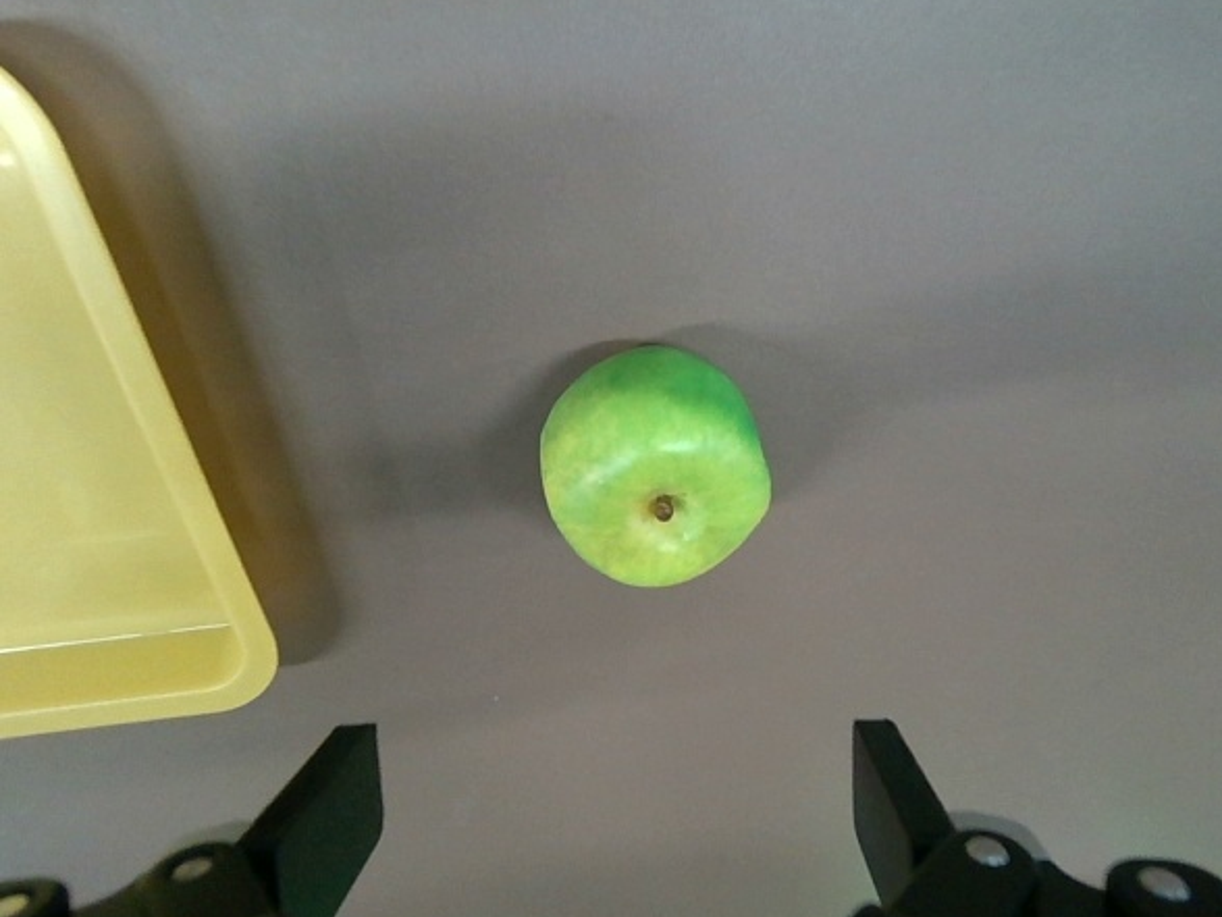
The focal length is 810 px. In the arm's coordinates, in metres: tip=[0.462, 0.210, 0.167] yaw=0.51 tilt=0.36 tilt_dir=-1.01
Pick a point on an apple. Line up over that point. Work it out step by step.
Apple: pixel (655, 468)
Where the gripper would land: (624, 485)
Gap right in the picture ~ 0.010 m
Gap up in the picture ~ 0.005 m
Picture right, in the arm's axes = (cos(yaw), sin(yaw)) = (cos(0.51), sin(0.51)) = (0.873, 0.488)
Picture up, in the arm's axes = (-sin(yaw), cos(yaw)) = (-0.488, 0.873)
Move = gap right * picture right + gap up * picture up = 0.010 * (0.873, 0.488) + 0.005 * (-0.488, 0.873) = (0.006, 0.009) m
Goal = tip + move = (0.462, 0.210) + (0.006, 0.009) = (0.468, 0.219) m
Distance to move = sqrt(0.006**2 + 0.009**2) = 0.011 m
Already lined up (within 0.02 m)? 0.011 < 0.02, so yes
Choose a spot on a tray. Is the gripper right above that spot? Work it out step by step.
Tray: pixel (125, 660)
Where the gripper would land: (624, 485)
Gap right in the picture ~ -0.223 m
Gap up in the picture ~ -0.112 m
Picture right, in the arm's axes = (cos(yaw), sin(yaw)) = (cos(0.51), sin(0.51)) = (0.873, 0.488)
Picture up, in the arm's axes = (-sin(yaw), cos(yaw)) = (-0.488, 0.873)
Move = gap right * picture right + gap up * picture up = -0.223 * (0.873, 0.488) + (-0.112) * (-0.488, 0.873) = (-0.140, -0.207) m
Goal = tip + move = (0.462, 0.210) + (-0.140, -0.207) = (0.322, 0.003) m
Distance to move = sqrt((-0.140)**2 + (-0.207)**2) = 0.250 m
Lined up (within 0.02 m)? 0.250 >= 0.02, so no
